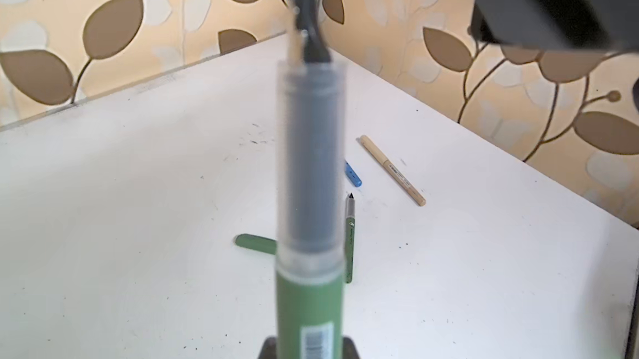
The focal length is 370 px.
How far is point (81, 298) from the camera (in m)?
0.349
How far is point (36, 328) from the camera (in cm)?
32.5
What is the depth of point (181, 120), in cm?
55.3
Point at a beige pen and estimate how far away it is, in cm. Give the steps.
Pixel: (363, 139)
Endpoints: (360, 136), (425, 204)
Span in pixels = √((425 − 360)² + (204 − 136)²) = 94 px
Actual span ≈ 13.8 cm
Distance = focal length × actual span ÷ span in pixels = 370 × 13.8 ÷ 94 = 54.3 cm
